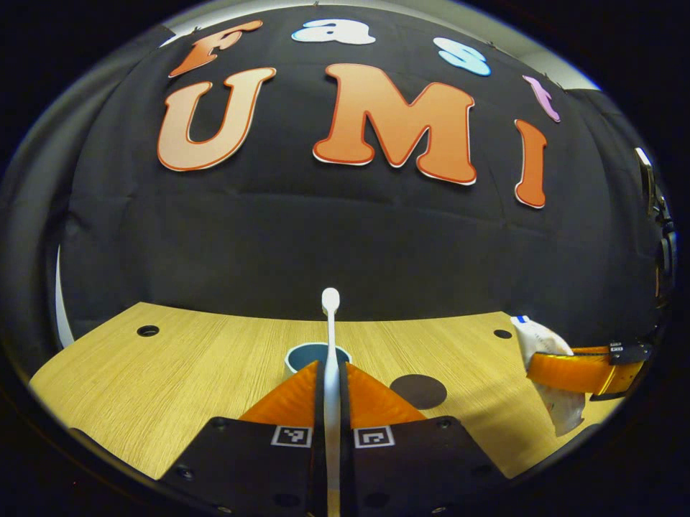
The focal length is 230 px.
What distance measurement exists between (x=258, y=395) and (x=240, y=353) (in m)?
0.130

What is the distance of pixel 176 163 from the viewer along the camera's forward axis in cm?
39.1

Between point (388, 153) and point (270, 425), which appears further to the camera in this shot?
point (388, 153)

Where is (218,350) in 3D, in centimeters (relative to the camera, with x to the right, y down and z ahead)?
(-24.4, 20.5, 36.8)

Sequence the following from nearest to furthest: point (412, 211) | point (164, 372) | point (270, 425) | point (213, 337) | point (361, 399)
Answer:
point (270, 425)
point (361, 399)
point (164, 372)
point (213, 337)
point (412, 211)

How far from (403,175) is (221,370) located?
1.881 feet

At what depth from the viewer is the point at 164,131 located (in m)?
0.359

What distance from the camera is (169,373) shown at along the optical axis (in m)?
0.257

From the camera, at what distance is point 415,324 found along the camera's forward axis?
0.567 meters

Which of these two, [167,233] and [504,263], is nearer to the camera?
[167,233]

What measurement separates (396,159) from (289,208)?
0.872 ft

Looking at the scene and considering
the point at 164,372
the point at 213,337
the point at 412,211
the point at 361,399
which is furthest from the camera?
the point at 412,211

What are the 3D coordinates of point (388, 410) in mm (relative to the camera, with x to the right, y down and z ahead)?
(21, 76, 80)

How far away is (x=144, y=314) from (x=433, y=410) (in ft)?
2.249

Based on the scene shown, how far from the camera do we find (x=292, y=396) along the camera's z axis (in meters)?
0.091

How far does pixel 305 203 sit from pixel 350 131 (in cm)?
20.8

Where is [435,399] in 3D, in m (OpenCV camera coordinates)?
(0.149, 0.248, 0.276)

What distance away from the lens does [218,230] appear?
0.452 metres

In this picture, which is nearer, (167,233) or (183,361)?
(183,361)

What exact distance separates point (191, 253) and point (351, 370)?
0.501 m

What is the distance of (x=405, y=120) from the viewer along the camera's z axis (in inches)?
16.98

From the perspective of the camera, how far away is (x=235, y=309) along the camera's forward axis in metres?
0.509

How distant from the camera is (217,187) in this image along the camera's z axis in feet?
1.399
